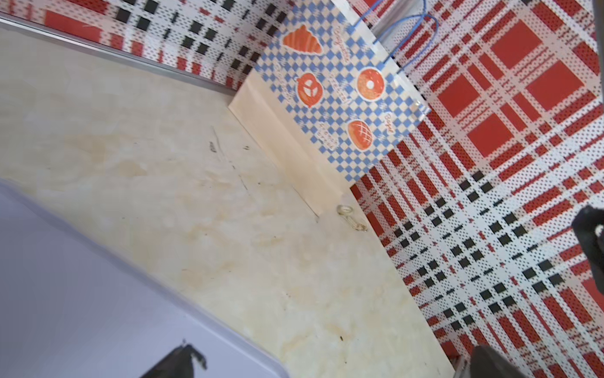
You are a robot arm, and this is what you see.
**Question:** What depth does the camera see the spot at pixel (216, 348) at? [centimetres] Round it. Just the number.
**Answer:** 33

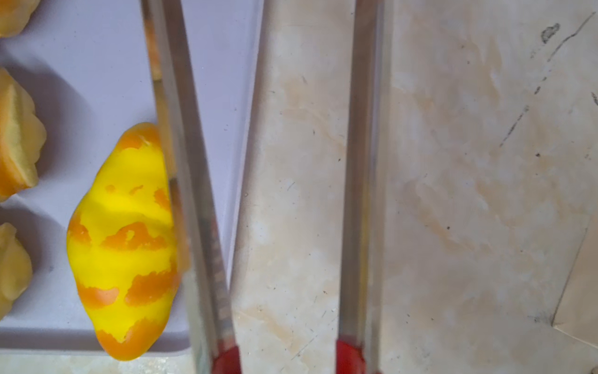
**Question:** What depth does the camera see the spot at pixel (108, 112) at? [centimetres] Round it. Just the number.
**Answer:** 19

